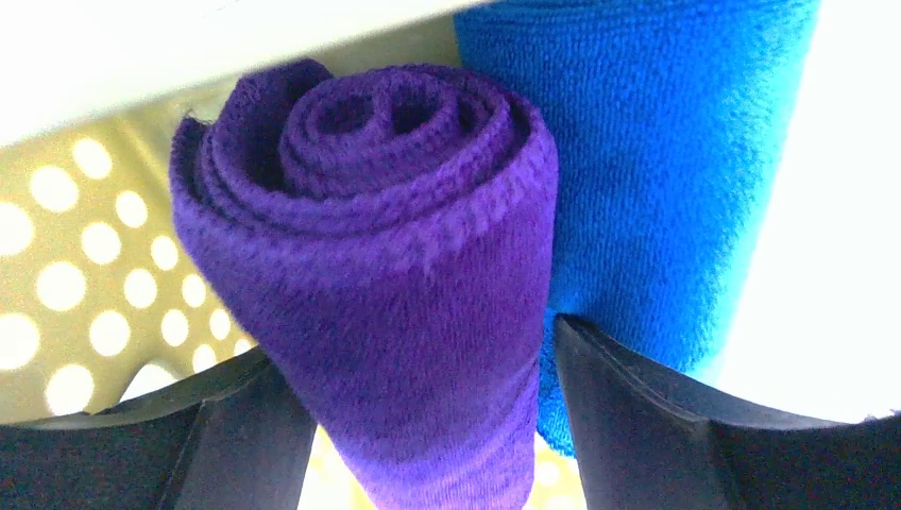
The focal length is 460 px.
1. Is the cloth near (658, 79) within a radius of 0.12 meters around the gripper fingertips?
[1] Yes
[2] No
1
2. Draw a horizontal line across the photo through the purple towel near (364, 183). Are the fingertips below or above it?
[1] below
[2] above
1
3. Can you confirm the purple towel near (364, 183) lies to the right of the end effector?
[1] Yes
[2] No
2
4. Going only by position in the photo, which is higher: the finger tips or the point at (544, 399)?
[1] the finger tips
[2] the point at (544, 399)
1
